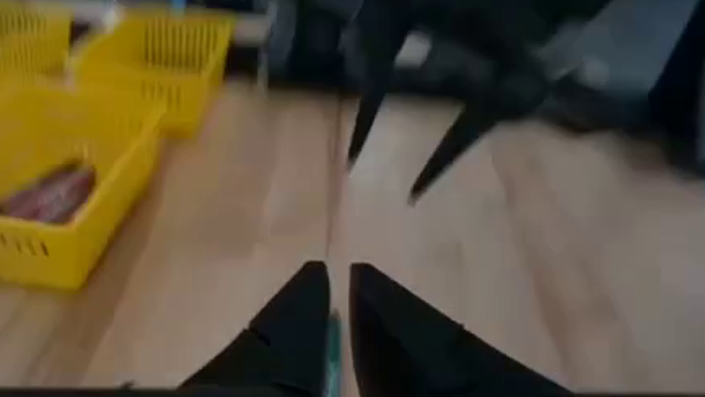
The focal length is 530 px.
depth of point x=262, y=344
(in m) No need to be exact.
0.07 meters
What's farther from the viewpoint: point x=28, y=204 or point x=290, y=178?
point x=290, y=178
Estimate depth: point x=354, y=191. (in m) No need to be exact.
0.41 meters
